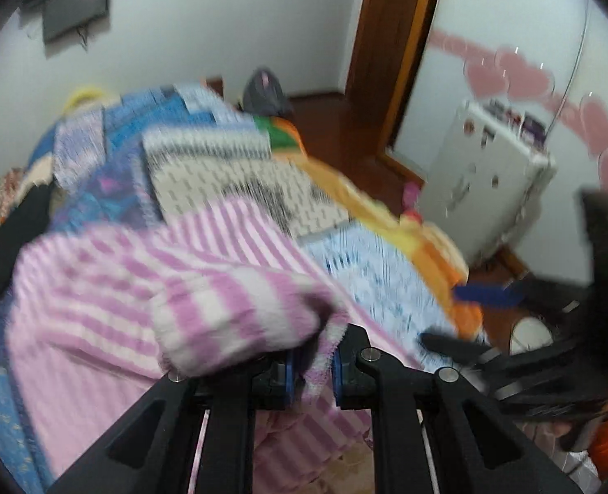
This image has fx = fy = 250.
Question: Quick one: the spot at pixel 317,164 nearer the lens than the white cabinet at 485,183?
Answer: yes

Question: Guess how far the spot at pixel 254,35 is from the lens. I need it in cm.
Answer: 126.1 cm

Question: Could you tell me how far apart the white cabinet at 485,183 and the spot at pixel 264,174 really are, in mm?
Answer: 733 mm

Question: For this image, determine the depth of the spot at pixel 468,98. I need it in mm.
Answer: 821 mm

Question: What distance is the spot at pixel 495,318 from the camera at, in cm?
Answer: 82.1 cm

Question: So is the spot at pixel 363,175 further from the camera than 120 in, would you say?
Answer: no

